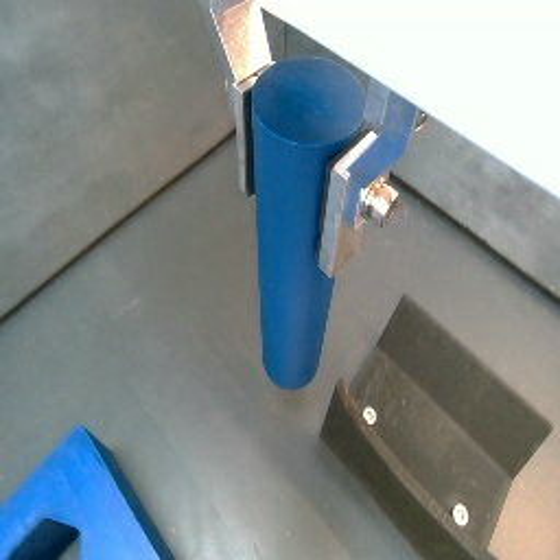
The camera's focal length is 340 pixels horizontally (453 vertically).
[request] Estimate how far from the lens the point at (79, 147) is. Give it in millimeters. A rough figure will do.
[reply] 325
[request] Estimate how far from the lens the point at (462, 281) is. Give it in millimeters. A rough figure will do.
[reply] 332
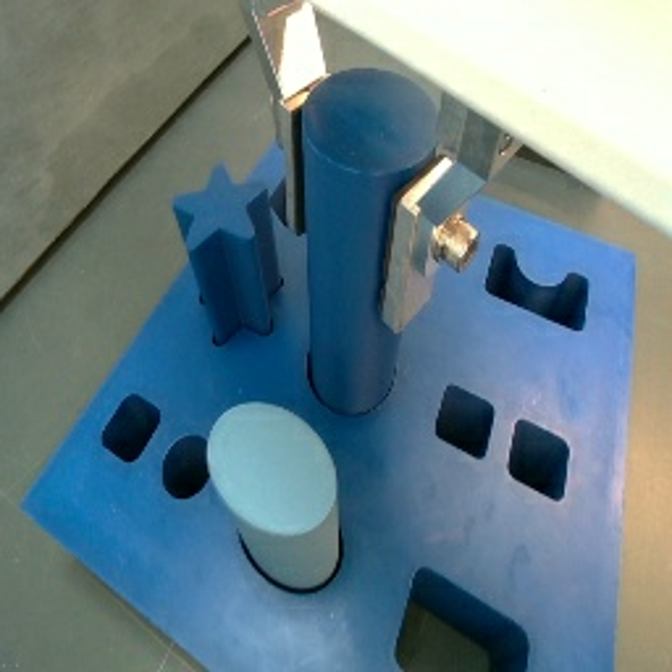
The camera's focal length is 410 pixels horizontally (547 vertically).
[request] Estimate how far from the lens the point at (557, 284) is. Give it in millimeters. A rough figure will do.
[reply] 220
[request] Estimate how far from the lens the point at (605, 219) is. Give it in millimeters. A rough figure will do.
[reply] 311
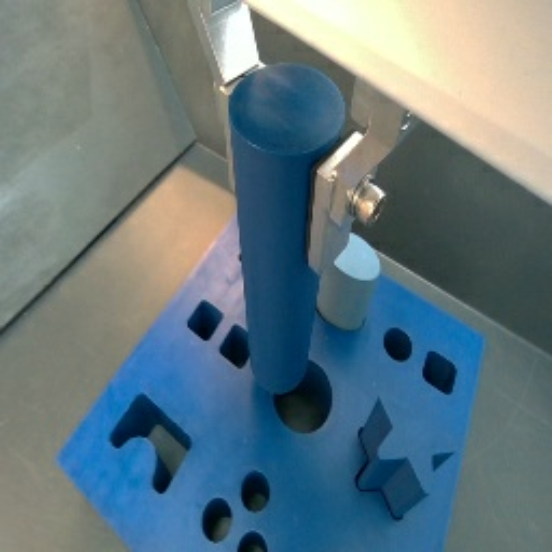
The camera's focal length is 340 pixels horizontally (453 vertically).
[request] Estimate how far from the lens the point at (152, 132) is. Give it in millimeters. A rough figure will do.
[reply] 422
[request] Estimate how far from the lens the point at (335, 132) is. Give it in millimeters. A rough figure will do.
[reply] 108
